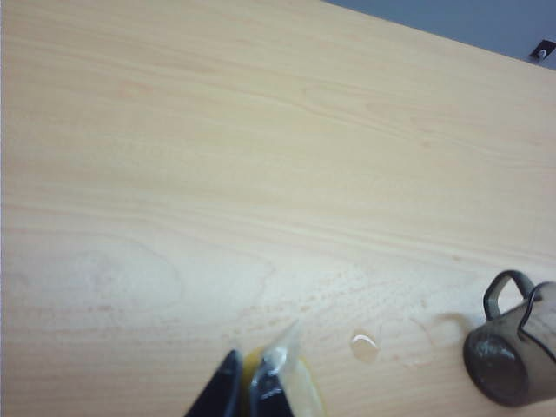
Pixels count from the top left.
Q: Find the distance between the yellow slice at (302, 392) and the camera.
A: 20.6 cm
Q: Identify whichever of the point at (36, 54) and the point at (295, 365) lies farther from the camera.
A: the point at (36, 54)
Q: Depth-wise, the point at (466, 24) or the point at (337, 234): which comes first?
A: the point at (337, 234)
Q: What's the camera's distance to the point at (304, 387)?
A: 20.7 cm
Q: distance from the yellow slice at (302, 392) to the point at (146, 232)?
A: 12.5 cm
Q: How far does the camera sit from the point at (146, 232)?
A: 23.2 cm
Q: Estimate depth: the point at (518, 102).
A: 49.3 cm
